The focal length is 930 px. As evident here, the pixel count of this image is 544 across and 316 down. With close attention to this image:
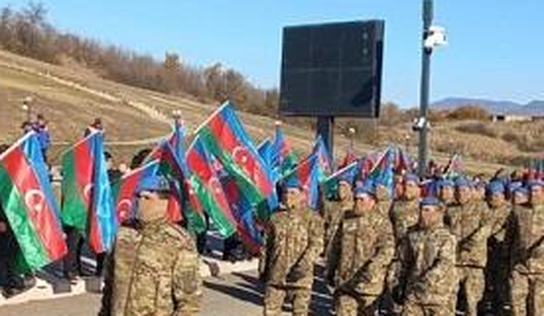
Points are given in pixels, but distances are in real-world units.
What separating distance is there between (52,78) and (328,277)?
2372 inches

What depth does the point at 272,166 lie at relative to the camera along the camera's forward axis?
1672 centimetres

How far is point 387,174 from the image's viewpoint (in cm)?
1808

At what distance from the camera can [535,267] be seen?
10.6 meters

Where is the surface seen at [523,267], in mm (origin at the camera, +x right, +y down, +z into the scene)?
(2897, 1264, 10723)

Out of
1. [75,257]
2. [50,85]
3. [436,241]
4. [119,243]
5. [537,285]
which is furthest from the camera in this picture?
[50,85]

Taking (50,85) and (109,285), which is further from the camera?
(50,85)

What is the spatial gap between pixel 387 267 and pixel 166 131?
145 feet

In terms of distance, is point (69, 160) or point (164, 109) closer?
point (69, 160)

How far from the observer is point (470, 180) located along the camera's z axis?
12949 mm

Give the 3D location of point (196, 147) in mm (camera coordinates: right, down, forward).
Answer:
(-1116, -158, 13589)

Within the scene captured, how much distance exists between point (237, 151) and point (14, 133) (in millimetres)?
26988

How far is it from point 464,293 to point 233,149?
14.0 ft

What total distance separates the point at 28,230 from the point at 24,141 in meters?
1.08

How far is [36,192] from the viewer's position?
421 inches

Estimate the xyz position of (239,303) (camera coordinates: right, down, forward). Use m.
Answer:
(-0.44, 1.94, 12.34)

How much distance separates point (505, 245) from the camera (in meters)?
11.6

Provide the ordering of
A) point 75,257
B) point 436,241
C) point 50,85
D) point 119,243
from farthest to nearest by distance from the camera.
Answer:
point 50,85 > point 75,257 > point 436,241 > point 119,243

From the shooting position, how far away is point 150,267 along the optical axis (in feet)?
17.8

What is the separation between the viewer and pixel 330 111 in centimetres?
2057

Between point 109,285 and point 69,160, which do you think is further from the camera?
point 69,160

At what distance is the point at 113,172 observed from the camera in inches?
545

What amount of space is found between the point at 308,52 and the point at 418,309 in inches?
517
